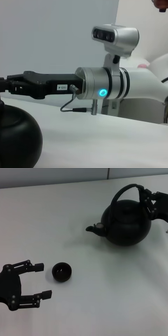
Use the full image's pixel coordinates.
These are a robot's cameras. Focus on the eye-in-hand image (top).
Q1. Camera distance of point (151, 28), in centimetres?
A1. Its depth is about 253.9 centimetres.

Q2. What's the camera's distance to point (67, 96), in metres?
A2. The camera is 0.843 metres from point (67, 96).

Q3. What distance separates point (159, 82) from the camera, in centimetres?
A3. Estimated at 52.5 centimetres.

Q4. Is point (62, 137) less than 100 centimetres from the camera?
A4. yes

